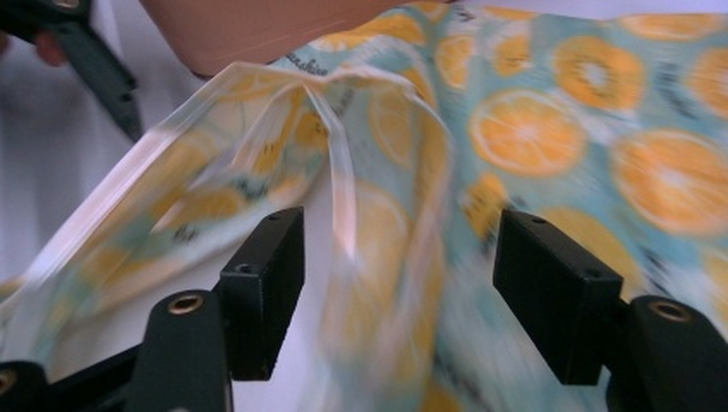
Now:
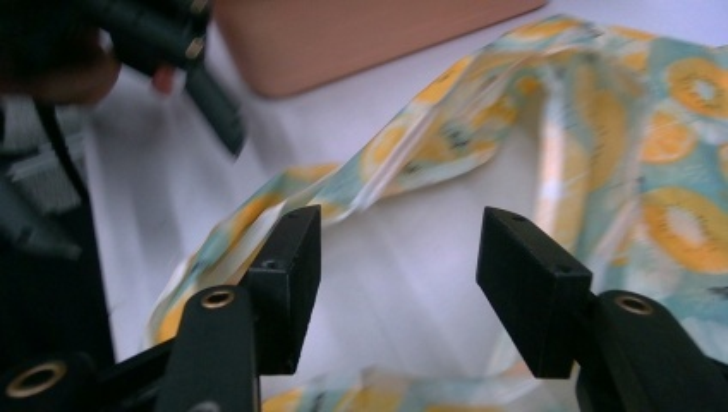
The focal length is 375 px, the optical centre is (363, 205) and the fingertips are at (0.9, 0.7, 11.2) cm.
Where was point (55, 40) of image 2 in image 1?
out of view
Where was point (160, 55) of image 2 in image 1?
[32, 14]
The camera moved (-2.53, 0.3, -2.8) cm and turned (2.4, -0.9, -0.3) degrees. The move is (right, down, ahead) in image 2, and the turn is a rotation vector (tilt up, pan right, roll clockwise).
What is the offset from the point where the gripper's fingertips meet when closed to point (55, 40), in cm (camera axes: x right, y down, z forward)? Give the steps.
Match in image 1: out of view, so can't triangulate
Depth ≈ 15.9 cm
Right of the camera ≈ -13.2 cm
Down from the camera ≈ -7.1 cm
Offset = (right, down, depth) − fingertips = (-13.2, -7.1, 15.9) − (0.9, 0.7, 11.2) = (-14.1, -7.8, 4.7) cm
Between the fingers? no
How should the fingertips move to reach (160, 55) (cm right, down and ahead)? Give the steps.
Match in image 1: (32, 14)
Lens distortion: small
With the camera's turn undone = (32, 14) rotated by (-2.4, 0.9, 0.3) degrees = (50, 34)
Shift in x = 50 − 160 = -110 px
Pixels from centre = 50 − 363 = -313 px
Depth = (focal length × move right − pixels from centre × move ahead) / shift = (375 × (-2.53) − (-313) × (-2.8)) / (-110) = (-948.75 − 876.4) / (-110) = -1825.15 / (-110) = 16.6 cm
Right of the camera = (x − centre x) × depth / focal length = (160 − 363) × 16.6 / 375 = -9.0 cm
Down from the camera = (y − centre y) × depth / focal length = (55 − 205) × 16.6 / 375 = -6.6 cm
Offset = (right, down, depth) − fingertips = (-9.0, -6.6, 16.6) − (0.9, 0.7, 11.2) = (-9.9, -7.3, 5.4) cm
Between the fingers? no
